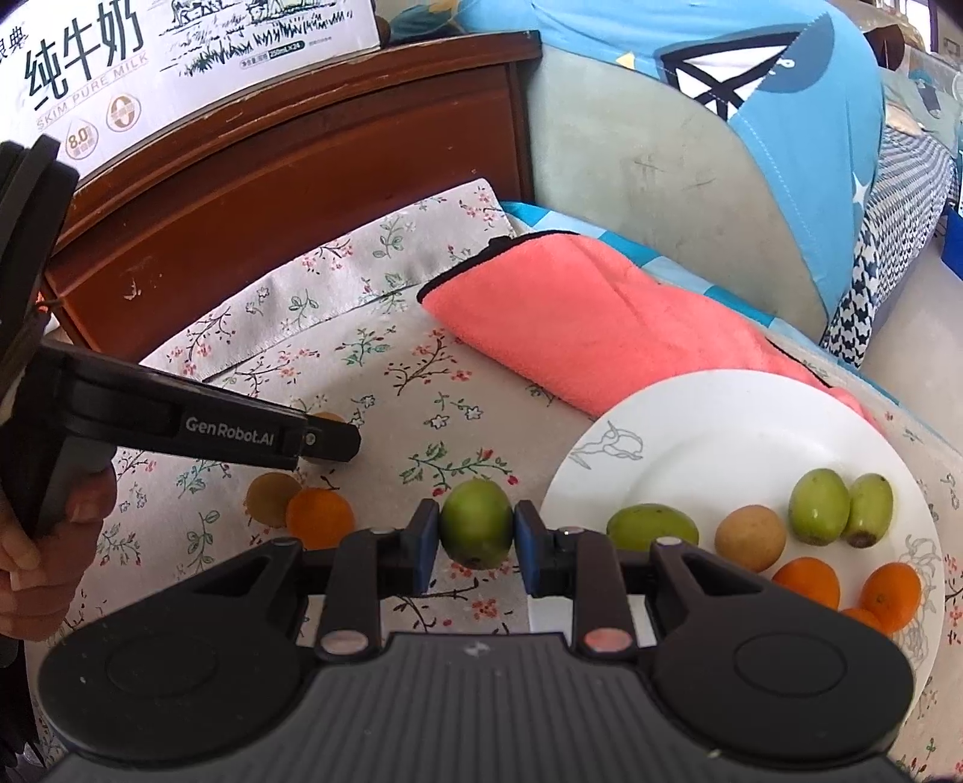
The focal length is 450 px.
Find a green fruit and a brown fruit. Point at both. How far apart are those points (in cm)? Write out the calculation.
Green fruit: pixel (476, 515), depth ~ 12.8 cm
Brown fruit: pixel (750, 536), depth ~ 14.2 cm
Gap across the image ~ 10.6 cm
Depth gap = 14.2 - 12.8 = 1.4 cm
Straight-line distance = sqrt(gap across the image**2 + depth gap**2) = sqrt(10.6**2 + 1.4**2) = 10.7 cm
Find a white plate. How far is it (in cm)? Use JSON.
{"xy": [717, 441], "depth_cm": 19.2}
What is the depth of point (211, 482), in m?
0.231
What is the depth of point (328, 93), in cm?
25.7
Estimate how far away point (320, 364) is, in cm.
28.9
